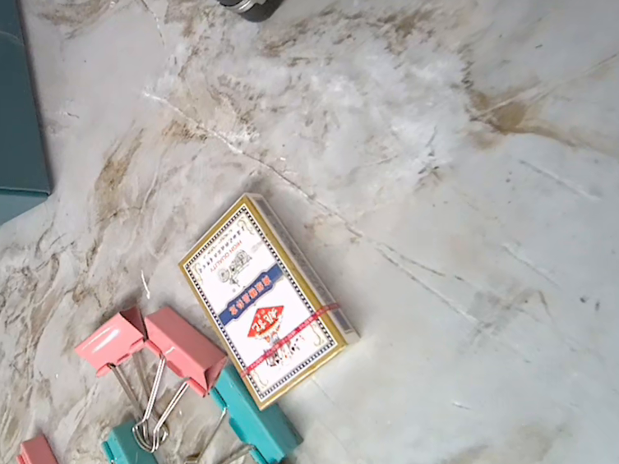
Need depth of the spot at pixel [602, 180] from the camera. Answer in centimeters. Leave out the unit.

25.3

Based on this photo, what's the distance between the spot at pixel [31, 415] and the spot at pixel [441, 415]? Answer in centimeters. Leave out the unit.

29.6

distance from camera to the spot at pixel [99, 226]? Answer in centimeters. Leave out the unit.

36.3

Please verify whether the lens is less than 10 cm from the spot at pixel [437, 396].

No.

